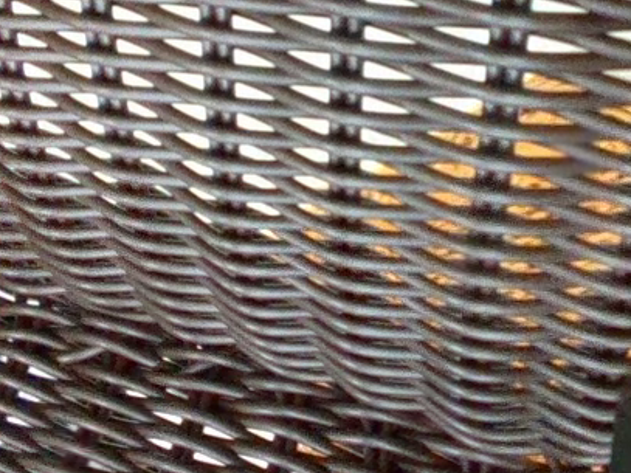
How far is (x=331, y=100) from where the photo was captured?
0.676 feet

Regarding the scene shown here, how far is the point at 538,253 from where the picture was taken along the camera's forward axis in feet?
0.66

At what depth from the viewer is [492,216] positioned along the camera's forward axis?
7.95 inches

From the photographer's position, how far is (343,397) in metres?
0.25

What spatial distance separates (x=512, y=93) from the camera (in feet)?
0.61

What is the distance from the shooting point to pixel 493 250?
0.670ft

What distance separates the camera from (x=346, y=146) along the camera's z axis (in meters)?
0.21

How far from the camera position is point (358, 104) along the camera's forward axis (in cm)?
20.4
